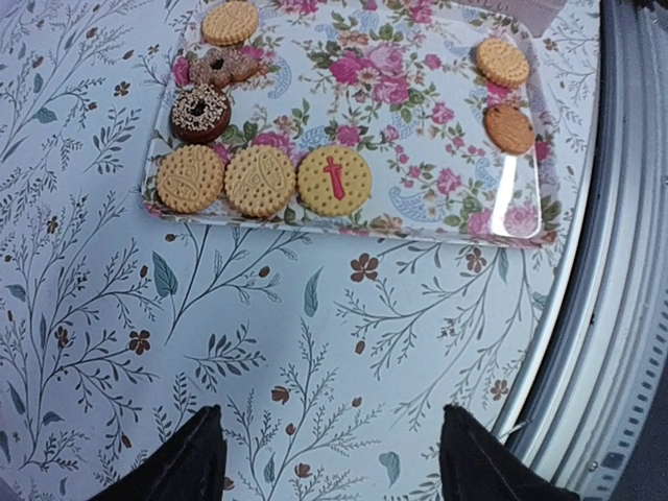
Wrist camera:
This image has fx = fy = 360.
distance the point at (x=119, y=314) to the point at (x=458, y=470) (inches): 9.2
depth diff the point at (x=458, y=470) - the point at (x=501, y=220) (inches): -6.1
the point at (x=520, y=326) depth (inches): 8.8
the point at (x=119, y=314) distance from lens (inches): 8.7
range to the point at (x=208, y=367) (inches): 8.5
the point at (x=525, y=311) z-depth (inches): 8.8
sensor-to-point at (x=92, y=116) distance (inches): 9.6
